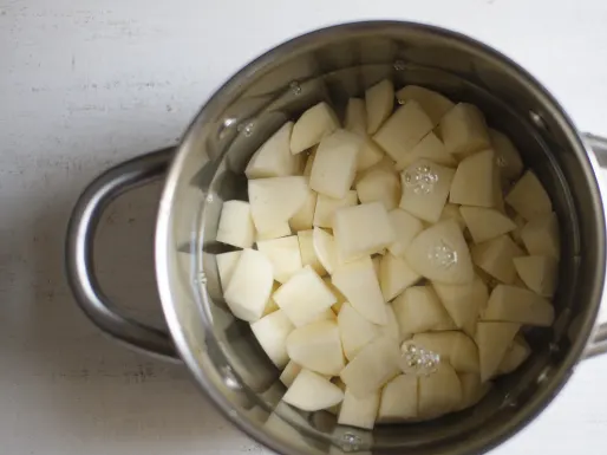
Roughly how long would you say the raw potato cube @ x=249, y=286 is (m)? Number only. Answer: 0.037
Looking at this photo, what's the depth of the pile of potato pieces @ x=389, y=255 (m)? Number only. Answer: 0.619
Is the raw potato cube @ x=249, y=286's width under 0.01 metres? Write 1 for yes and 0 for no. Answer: 0
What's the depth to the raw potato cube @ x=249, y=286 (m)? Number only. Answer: 0.600
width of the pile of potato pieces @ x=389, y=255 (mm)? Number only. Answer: 176
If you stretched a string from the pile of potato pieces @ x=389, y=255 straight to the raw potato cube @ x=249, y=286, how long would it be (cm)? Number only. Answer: 7.7
